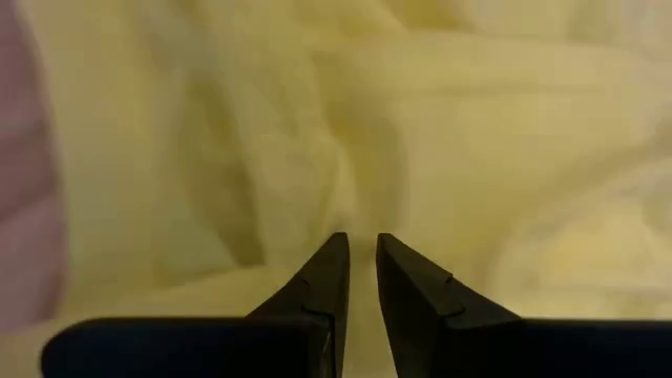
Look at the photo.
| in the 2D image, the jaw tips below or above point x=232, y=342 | above |
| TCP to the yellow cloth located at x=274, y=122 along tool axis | 1.7 cm |
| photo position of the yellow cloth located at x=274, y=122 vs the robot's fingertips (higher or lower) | higher |
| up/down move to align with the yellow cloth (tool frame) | 3.9 cm up |
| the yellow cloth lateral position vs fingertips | 3.1 cm to the left |
